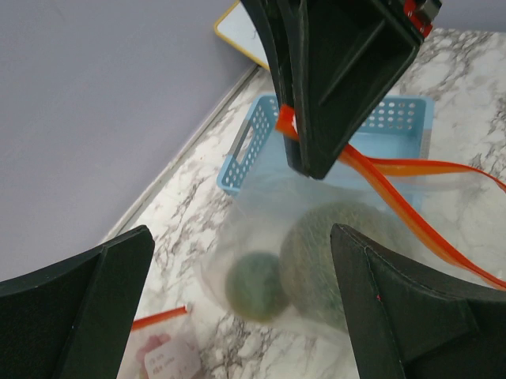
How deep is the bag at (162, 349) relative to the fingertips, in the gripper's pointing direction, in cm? Roughly 1.2 cm ahead of the tips.
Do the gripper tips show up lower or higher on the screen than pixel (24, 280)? In the photo, the gripper tips appear higher than pixel (24, 280).
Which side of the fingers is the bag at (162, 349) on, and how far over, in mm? My estimate is 104 mm to the left.
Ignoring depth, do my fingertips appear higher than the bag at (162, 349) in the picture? Yes.
